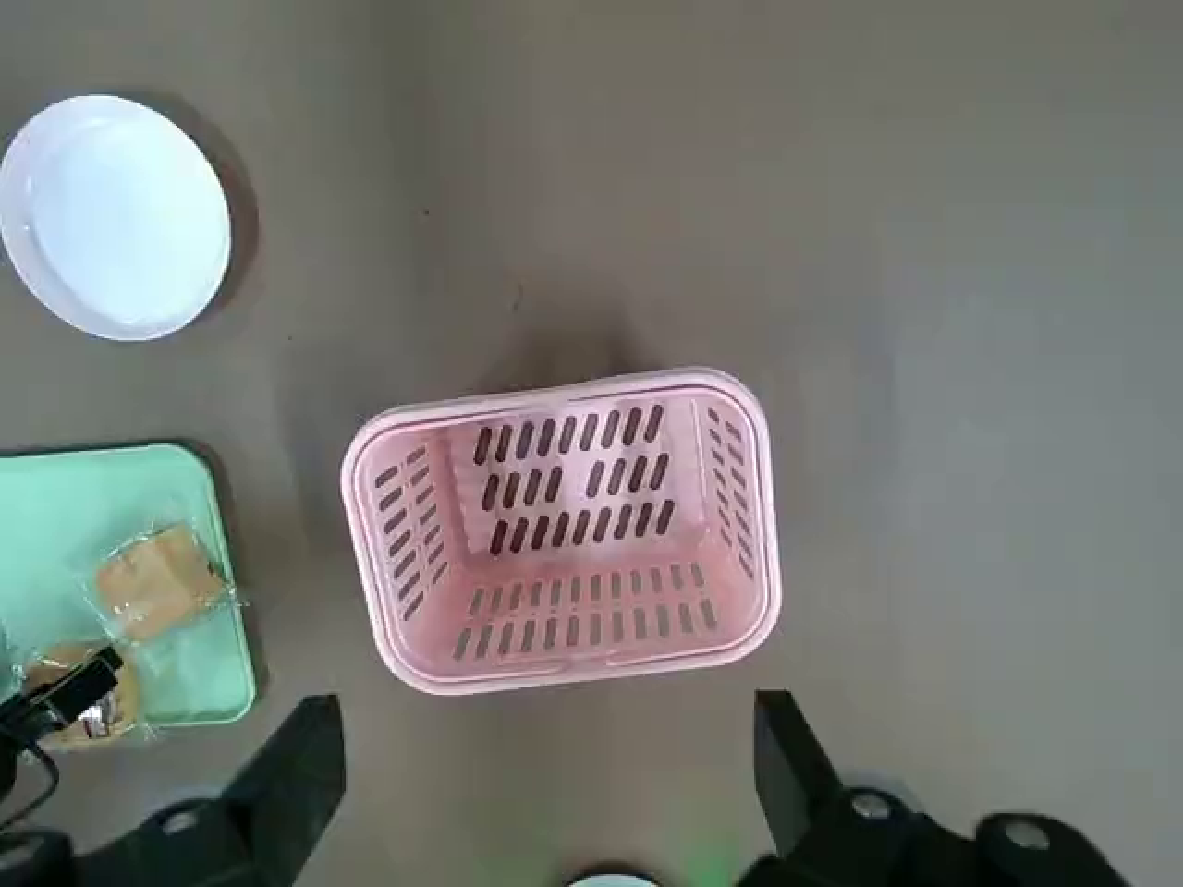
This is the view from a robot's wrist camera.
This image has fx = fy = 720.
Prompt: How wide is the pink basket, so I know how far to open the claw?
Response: 0.275 m

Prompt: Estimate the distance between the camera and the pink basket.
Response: 0.624 m

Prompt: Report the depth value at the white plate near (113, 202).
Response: 0.571 m

